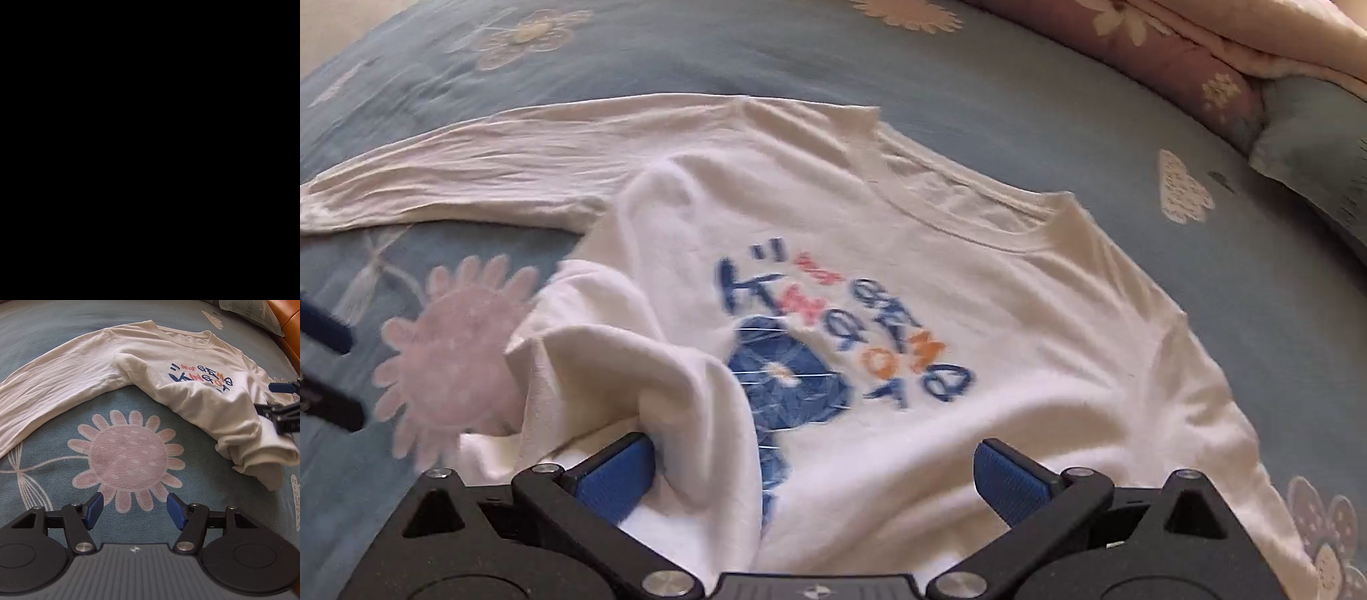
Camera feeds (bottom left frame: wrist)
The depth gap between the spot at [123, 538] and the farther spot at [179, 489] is 3.6 cm.
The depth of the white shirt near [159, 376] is 24.7 cm.
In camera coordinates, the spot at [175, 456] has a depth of 22.6 cm.
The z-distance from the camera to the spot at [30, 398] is 20.1 cm.
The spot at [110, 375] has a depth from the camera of 24.1 cm.
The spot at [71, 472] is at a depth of 18.6 cm.
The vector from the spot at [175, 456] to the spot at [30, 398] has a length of 22.7 cm.
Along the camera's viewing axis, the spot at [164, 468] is 21.6 cm out.
